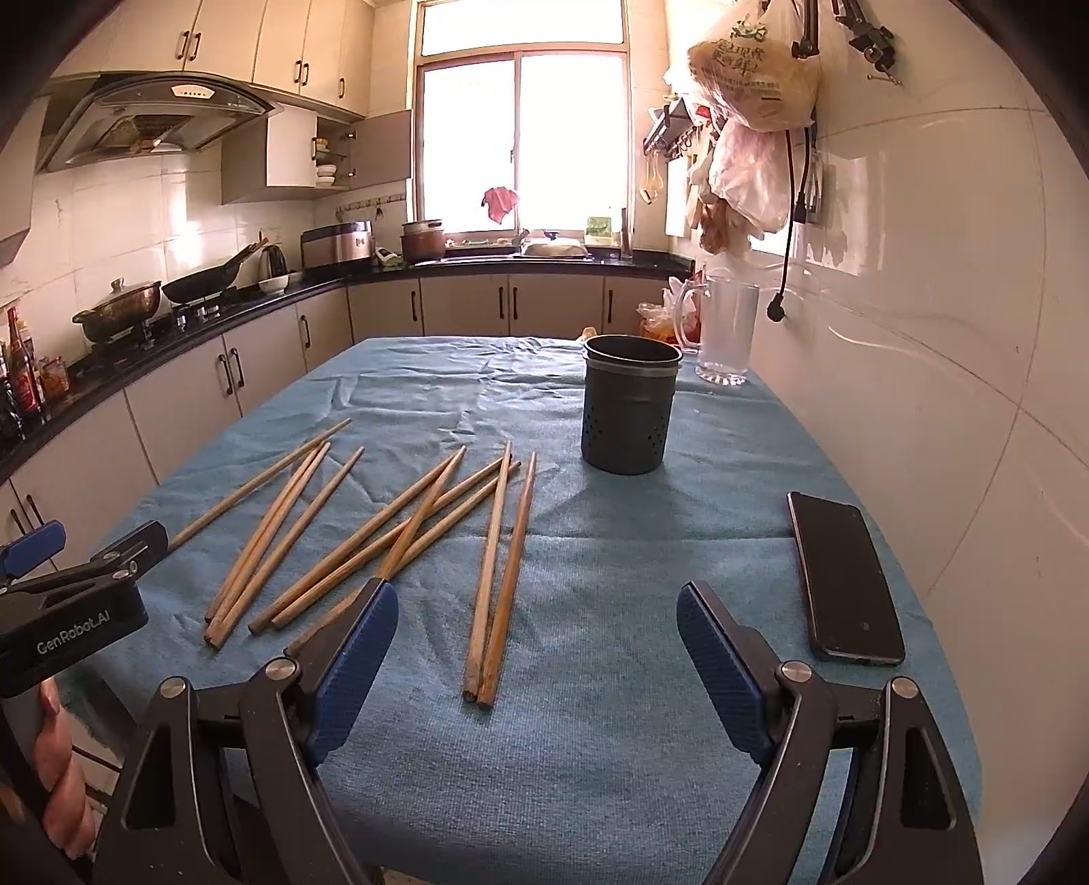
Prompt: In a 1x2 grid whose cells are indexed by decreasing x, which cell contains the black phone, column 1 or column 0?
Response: Column 0

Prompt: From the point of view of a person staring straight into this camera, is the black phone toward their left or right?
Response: Left

